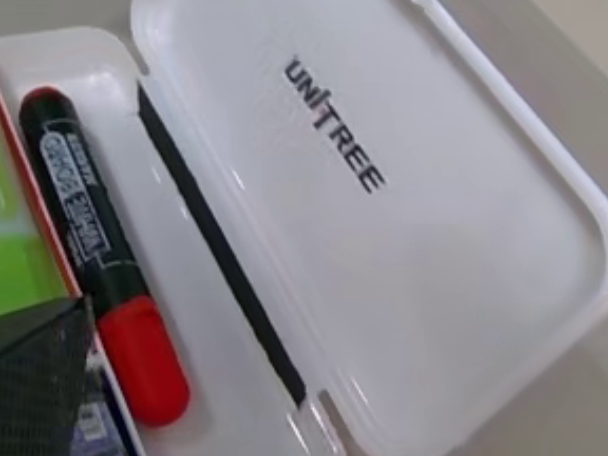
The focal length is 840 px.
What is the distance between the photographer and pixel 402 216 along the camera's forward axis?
0.215m

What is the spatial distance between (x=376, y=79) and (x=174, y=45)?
99 mm

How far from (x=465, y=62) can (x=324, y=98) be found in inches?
1.93

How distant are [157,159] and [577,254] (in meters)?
0.163

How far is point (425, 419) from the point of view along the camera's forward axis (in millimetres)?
204

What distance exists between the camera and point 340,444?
23.3 centimetres

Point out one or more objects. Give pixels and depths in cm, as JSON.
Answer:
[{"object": "red marker", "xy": [91, 241], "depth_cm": 24.1}]

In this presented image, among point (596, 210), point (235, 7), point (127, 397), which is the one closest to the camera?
point (596, 210)

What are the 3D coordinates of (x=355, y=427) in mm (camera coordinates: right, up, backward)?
(14, -54, -222)

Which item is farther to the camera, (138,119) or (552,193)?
(138,119)

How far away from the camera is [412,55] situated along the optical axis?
214 mm

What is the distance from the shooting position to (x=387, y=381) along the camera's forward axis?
0.707ft

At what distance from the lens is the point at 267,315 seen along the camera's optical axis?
0.249 metres

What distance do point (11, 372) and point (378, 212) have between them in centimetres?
15.2

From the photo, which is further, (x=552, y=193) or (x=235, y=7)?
(x=235, y=7)

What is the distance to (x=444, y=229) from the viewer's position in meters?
0.204

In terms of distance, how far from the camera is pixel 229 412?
23.4 centimetres

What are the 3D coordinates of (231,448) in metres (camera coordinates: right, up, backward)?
(-0.020, -0.060, -0.227)
